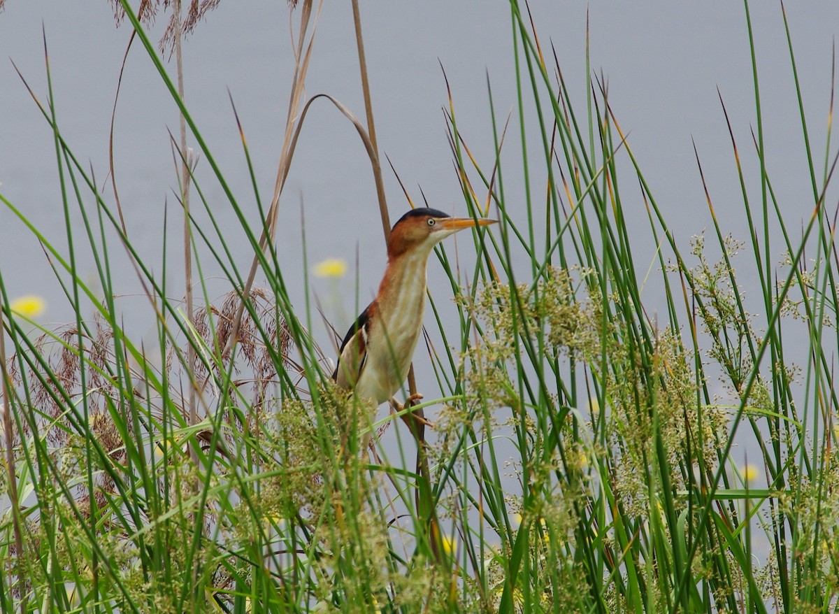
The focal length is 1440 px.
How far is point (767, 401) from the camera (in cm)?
95.7
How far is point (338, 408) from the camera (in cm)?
77.2
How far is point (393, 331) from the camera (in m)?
1.059
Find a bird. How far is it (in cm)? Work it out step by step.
Pixel: (394, 308)
Opposite edges: (368, 438), (436, 210)
Size in the image = sqrt((436 - 368)^2 + (438 - 210)^2) = 238 px
Real size: about 18.0 cm
Distance from the camera = focal length * real size / size in the image = 1440 * 18.0 / 238 = 108.9 cm
